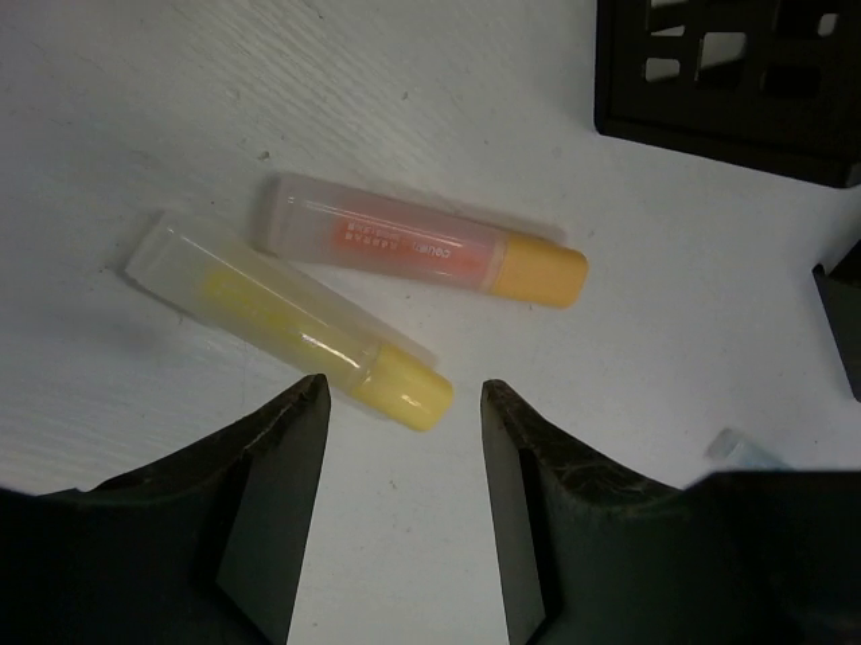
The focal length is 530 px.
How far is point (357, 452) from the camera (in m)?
0.216
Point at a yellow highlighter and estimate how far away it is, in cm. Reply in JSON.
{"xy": [193, 262], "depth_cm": 15.2}
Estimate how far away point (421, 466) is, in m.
0.236
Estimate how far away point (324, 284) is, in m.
0.177
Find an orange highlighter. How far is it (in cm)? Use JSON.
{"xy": [320, 222], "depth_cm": 15.5}
